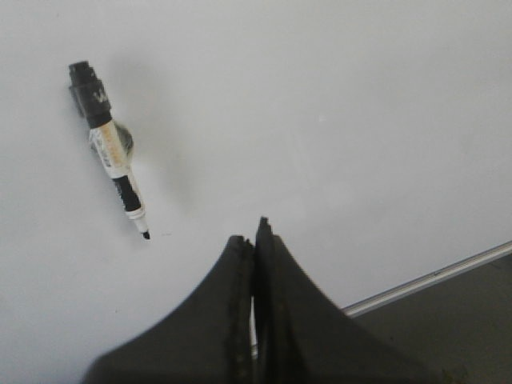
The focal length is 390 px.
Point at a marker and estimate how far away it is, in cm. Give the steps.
Position in the image: (88, 90)
Opposite edges: (76, 63), (147, 238)
Size in the image = sqrt((147 - 76)**2 + (238 - 63)**2) = 189 px
Real size ~ 14.0 cm
Distance = focal length * real size / size in the image = 390 * 14.0 / 189 = 28.9 cm
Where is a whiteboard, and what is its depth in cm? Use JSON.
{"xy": [349, 122], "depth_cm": 35.1}
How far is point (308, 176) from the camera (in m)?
0.360
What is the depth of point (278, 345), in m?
0.073
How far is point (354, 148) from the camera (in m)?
0.362
